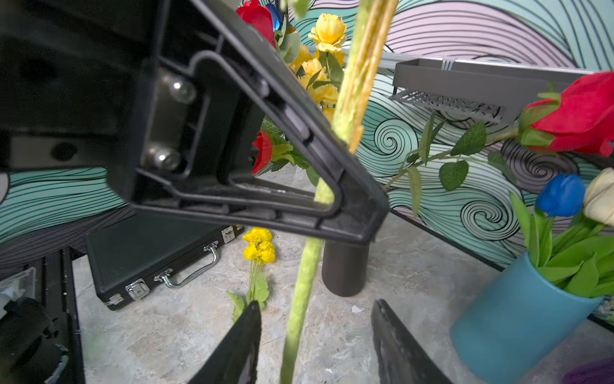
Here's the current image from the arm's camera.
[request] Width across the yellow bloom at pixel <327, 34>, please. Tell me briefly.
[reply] 47 millimeters, roughly.
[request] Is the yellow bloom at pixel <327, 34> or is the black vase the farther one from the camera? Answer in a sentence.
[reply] My answer is the black vase.
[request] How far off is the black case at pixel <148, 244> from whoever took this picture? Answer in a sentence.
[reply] The depth is 477 millimeters.
